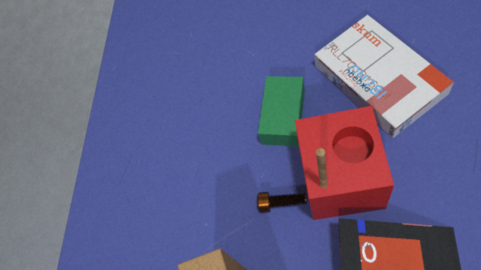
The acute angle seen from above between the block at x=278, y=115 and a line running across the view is 81°.
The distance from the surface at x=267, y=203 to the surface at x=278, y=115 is 9 cm.
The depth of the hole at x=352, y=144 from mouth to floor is 2 cm.
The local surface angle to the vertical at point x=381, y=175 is 90°.
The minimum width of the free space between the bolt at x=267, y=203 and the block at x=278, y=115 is 5 cm.
